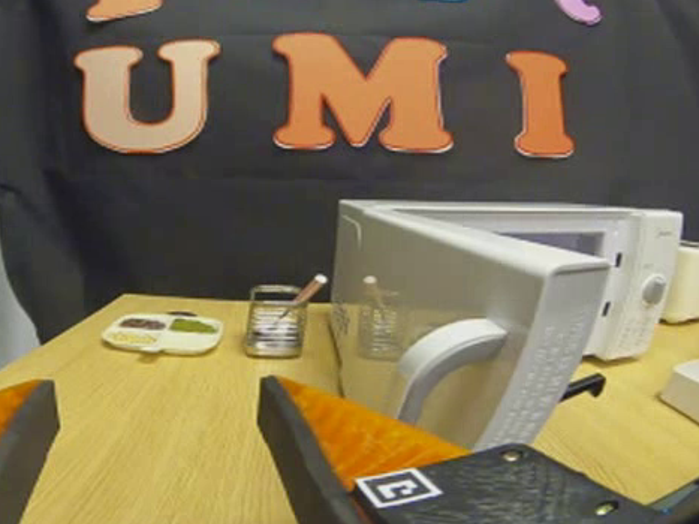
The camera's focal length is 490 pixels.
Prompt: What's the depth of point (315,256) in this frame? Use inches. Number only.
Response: 38.9

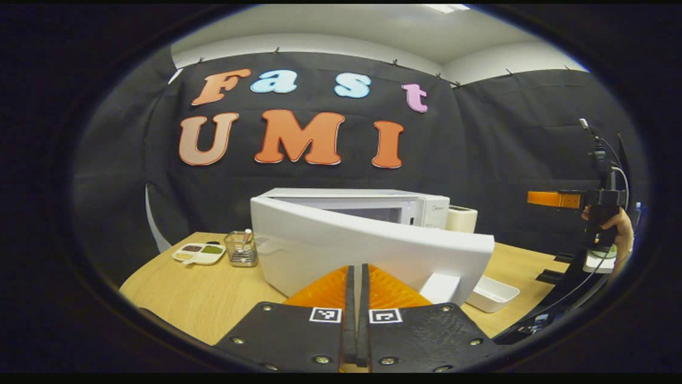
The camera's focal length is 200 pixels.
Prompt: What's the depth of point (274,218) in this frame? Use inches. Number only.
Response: 10.3

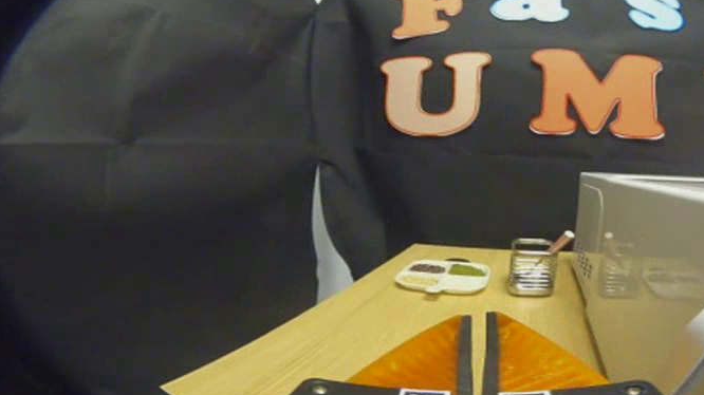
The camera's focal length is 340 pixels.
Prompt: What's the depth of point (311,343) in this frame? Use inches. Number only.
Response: 15.2

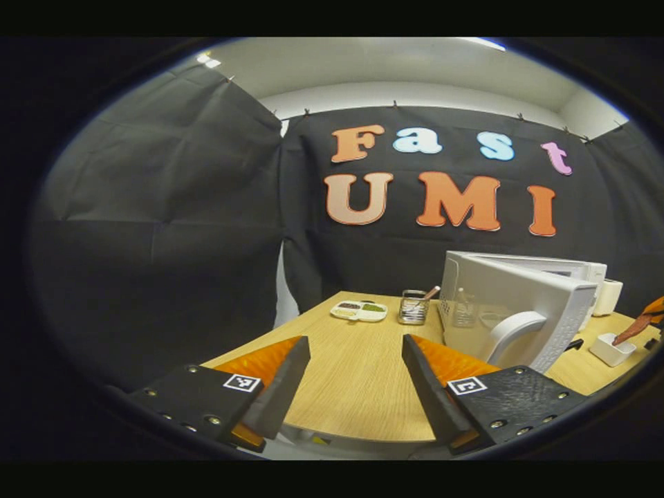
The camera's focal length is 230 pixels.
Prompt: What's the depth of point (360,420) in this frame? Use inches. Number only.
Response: 7.9

